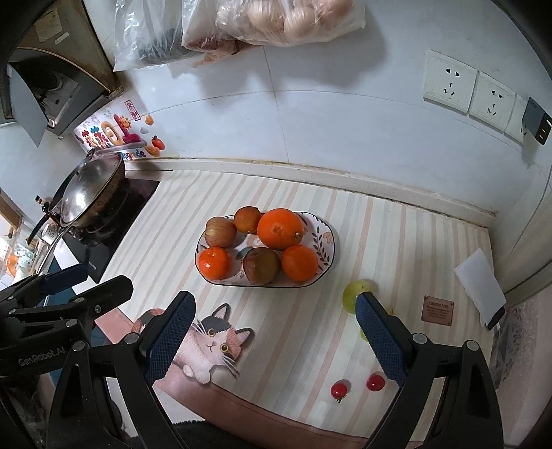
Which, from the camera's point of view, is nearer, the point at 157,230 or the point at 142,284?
the point at 142,284

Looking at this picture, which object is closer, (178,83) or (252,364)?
(252,364)

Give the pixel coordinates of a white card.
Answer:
(480, 283)

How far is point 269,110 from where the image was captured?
376 mm

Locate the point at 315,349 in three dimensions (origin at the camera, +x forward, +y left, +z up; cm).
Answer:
(31.3, -6.9, -19.0)

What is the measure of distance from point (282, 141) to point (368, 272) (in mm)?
327

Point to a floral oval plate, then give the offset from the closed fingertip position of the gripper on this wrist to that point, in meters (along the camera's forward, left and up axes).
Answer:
[327, 238], offset (0.264, -0.099, 0.030)

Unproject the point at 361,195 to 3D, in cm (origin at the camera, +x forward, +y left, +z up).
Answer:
(45.9, -20.0, 9.1)

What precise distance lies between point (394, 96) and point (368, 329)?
0.351 m

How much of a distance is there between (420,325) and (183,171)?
76.6 cm

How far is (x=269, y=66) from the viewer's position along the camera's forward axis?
289 millimetres

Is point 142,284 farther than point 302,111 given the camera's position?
Yes

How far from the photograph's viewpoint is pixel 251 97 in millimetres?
362

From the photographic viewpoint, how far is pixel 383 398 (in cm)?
23.8

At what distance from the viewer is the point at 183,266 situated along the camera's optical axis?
0.449 metres

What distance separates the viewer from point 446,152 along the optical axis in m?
0.282

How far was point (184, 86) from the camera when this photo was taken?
368 millimetres

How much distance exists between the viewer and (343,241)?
40.9 cm

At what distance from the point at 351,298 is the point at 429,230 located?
0.257 metres
